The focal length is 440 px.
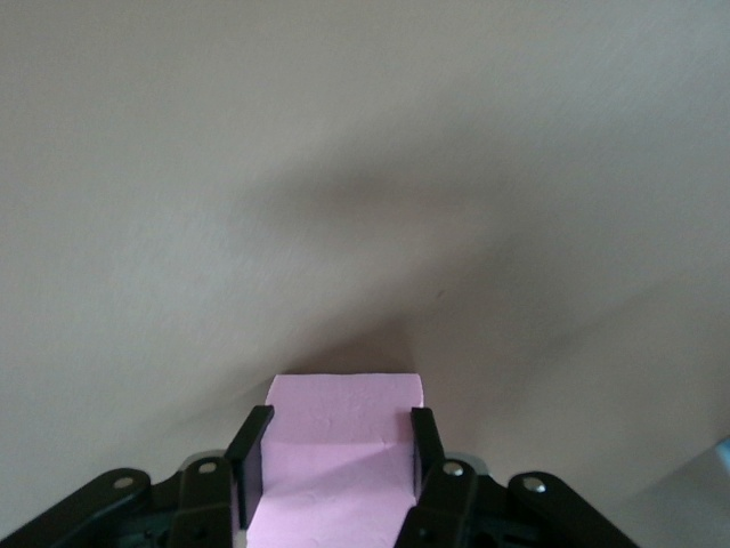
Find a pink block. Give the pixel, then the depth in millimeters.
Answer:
(343, 402), 159 millimeters

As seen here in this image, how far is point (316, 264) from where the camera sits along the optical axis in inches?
7.51

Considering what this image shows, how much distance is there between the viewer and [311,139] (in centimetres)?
18.4

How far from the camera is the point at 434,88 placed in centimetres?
18.1

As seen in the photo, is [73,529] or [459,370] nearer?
[73,529]

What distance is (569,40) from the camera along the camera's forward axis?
0.179 metres

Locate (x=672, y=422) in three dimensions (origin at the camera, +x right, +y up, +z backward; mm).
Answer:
(140, -66, -202)

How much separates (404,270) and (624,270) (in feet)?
0.316

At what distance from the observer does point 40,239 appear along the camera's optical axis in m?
0.188

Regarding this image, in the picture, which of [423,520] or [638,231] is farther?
[638,231]

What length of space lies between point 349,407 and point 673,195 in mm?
163

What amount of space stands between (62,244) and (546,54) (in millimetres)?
219

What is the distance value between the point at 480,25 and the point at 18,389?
25.5cm

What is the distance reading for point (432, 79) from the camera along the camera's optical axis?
0.180m

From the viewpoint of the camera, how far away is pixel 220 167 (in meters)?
0.185

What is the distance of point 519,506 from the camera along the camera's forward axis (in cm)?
10.3

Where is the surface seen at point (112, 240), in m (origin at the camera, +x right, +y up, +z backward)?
(-0.110, 0.017, -0.189)

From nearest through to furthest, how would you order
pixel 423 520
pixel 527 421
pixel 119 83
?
1. pixel 423 520
2. pixel 119 83
3. pixel 527 421
